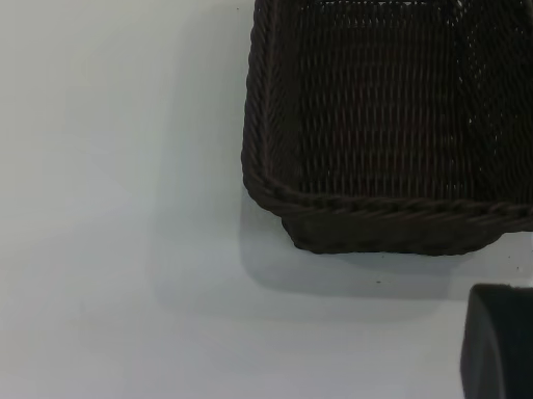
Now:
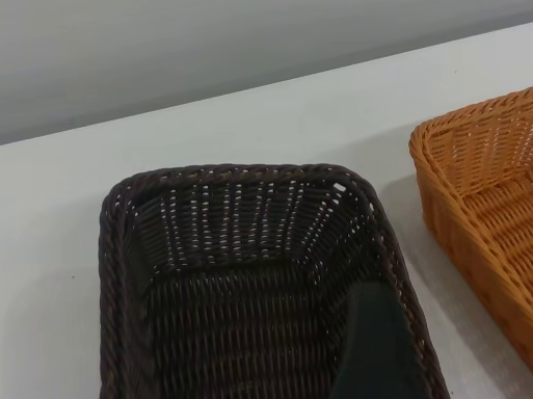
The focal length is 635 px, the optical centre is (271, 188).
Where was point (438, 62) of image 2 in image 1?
out of view
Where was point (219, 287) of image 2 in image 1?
[361, 20]
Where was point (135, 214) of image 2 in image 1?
out of view
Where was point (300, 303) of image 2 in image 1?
[435, 39]
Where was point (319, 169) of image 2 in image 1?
out of view
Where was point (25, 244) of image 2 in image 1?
out of view
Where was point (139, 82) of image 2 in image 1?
out of view
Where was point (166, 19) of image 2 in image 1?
out of view
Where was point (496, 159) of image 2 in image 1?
out of view
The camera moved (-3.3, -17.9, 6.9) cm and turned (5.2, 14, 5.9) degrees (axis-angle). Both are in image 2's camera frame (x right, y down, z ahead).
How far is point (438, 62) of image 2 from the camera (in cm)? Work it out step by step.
In image 1: out of view, so can't triangulate
Depth by eye ≈ 75.4 cm
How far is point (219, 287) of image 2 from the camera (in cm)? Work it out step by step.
In image 1: (361, 20)
Lens distortion: small
Corrected for the turn = (361, 20) rotated by (-5.2, -14, -5.9) degrees = (190, 81)
Parallax in y = 81 - 287 = -206 px
Pixels from centre = 81 - 188 = -107 px
Depth = (focal length * move down - pixels from centre * move ahead) / parallax = (635 * (-17.9) - (-107) * 6.9) / (-206) = (-11366.5 - (-738.3)) / (-206) = -10628.2 / (-206) = 51.6 cm
